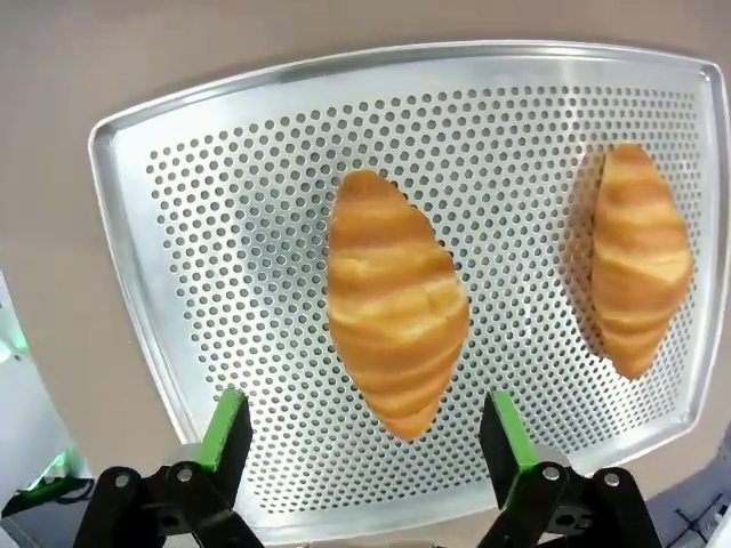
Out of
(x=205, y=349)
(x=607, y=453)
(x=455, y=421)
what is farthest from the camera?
(x=607, y=453)

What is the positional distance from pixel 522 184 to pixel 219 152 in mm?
162

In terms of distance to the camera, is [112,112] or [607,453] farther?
[607,453]

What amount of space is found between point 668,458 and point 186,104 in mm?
477

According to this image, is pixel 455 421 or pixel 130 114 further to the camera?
pixel 455 421

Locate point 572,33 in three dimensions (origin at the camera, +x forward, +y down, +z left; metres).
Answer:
(0.189, -0.144, -0.119)

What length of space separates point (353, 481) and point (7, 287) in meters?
0.279

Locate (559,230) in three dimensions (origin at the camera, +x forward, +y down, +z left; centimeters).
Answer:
(22.2, -3.0, -11.1)

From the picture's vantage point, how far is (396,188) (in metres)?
0.190

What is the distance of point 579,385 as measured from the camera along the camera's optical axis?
0.255 metres

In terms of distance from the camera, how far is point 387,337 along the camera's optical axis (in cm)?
18.3

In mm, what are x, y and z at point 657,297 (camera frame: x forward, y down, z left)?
(188, 8, -158)

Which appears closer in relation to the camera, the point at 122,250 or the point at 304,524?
the point at 122,250

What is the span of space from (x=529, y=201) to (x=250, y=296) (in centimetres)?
16.2

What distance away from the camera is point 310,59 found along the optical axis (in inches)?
7.07

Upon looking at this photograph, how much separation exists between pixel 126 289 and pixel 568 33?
29.1 centimetres

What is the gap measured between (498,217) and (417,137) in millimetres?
62

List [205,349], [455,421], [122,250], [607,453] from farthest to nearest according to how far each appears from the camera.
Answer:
[607,453], [455,421], [205,349], [122,250]

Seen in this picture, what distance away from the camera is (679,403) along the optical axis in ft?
0.903

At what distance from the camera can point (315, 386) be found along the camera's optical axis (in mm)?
241

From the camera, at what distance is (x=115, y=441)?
24.9cm

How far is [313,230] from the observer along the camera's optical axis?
0.699 feet

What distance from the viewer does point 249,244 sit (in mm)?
213
